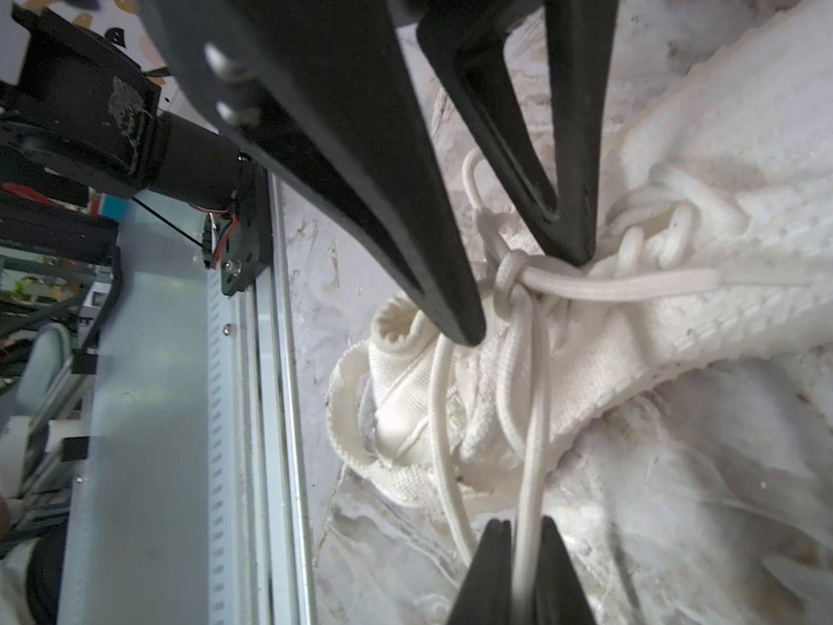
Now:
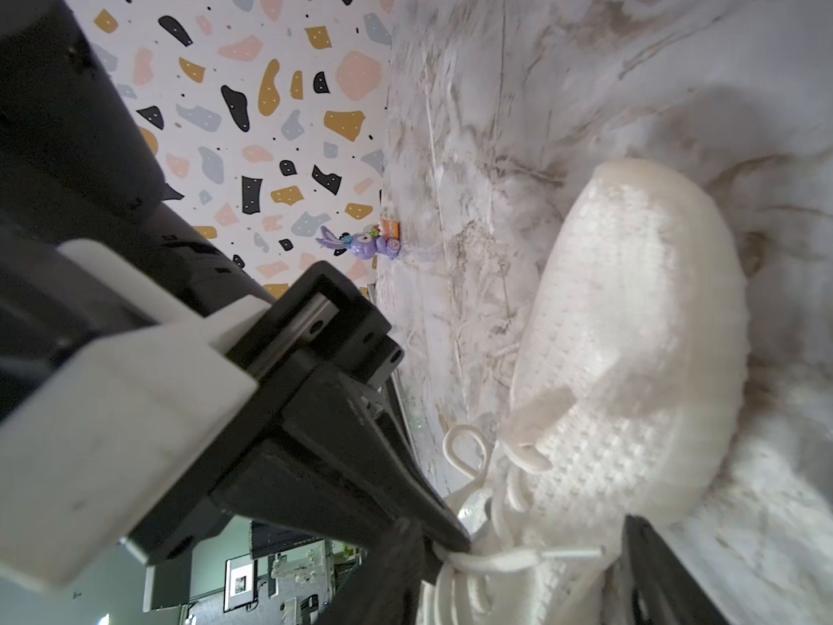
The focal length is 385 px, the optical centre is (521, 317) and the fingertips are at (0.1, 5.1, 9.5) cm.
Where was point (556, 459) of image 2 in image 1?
[767, 223]
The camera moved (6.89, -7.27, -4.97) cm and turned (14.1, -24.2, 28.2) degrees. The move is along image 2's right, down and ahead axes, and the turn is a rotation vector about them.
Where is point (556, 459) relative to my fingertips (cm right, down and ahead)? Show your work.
Same point in image 1: (767, 223)
Lens distortion: small
Without the rotation = (767, 223) rotated by (-14.1, 24.2, -28.2) degrees = (960, 111)
Parallax in x = 960 - 556 = 404 px
Pixels from centre = 960 - 521 = 439 px
Depth = (focal length * move right - pixels from centre * move ahead) / parallax = (385 * 6.89 - 439 * (-4.97)) / 404 = (2652.65 - (-2181.83)) / 404 = 4834.48 / 404 = 12.0 cm
Right of the camera: about 1.1 cm
Down from the camera: about 4.1 cm
Offset = (right, down, depth) - fingertips = (1.1, 4.1, 12.0) - (0.1, 5.1, 9.5) = (1.0, -1.0, 2.5) cm
If I closed now, would that point be between the fingertips? no
